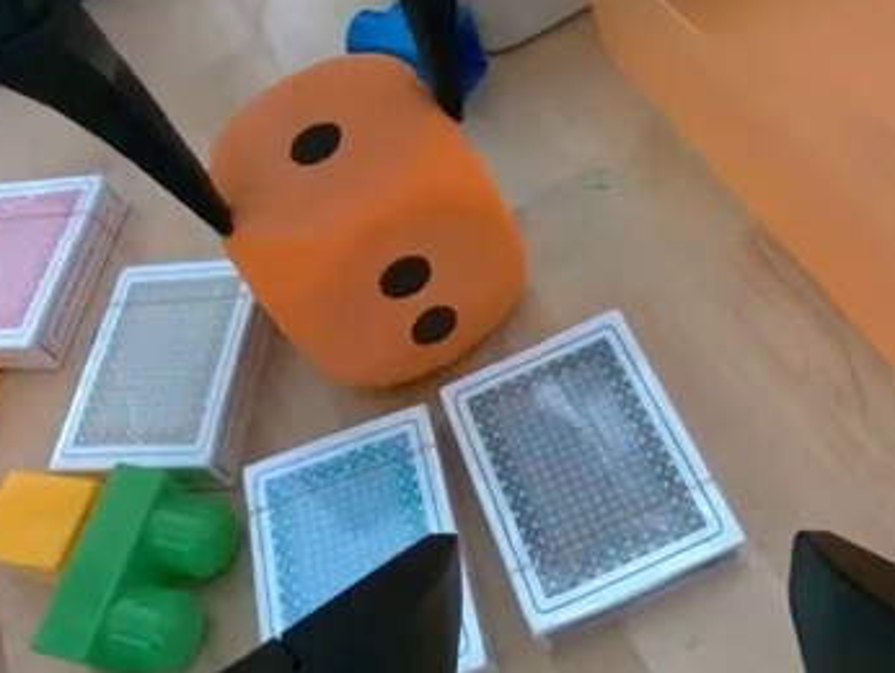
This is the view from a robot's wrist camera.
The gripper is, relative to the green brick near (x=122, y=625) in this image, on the right.
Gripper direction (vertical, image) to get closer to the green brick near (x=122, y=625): down.
